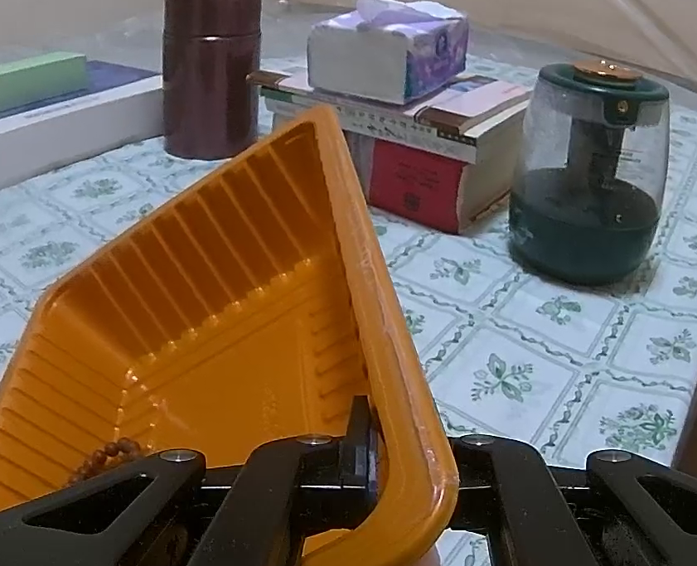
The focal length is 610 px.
**Question:** What's the camera's distance to point (x=375, y=156)?
**Answer:** The z-distance from the camera to point (x=375, y=156) is 53.5 centimetres.

**Question:** Can you tell how far point (x=248, y=35) is from the camera?
**Answer:** The distance between the camera and point (x=248, y=35) comes out to 61.7 centimetres.

**Question:** Distance, point (x=580, y=346) to point (x=323, y=200)?
**Answer:** The straight-line distance between point (x=580, y=346) and point (x=323, y=200) is 19.8 centimetres.

**Question:** Checking: how far is point (x=277, y=263) from point (x=248, y=35)?
**Answer:** From point (x=277, y=263) to point (x=248, y=35) it is 38.6 centimetres.

**Question:** Is the separation between point (x=27, y=127) and the camera under 35 centimetres?
**Answer:** no

